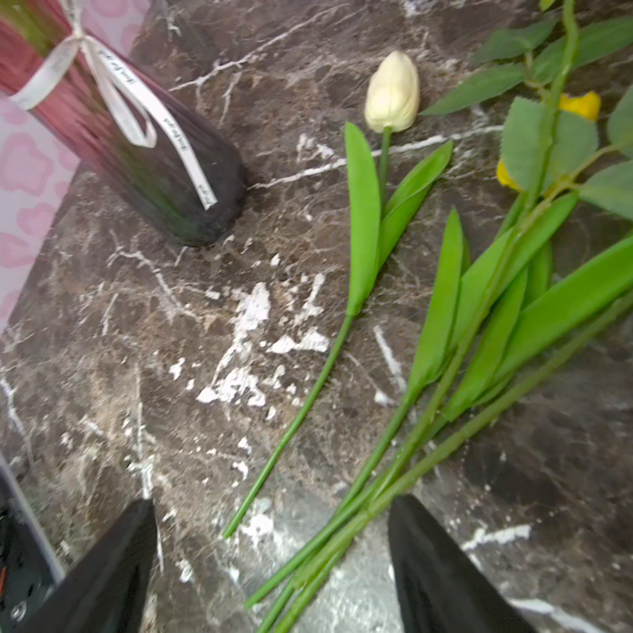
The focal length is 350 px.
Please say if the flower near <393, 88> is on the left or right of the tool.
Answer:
Right
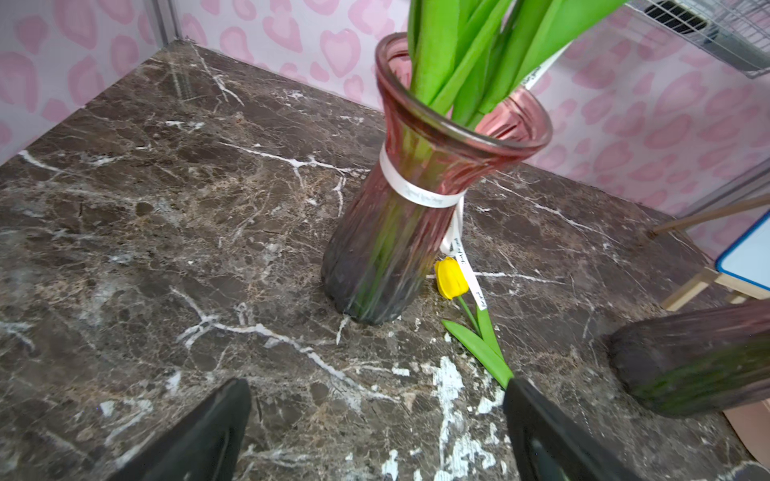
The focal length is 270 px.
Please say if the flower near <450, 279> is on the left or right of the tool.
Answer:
Right
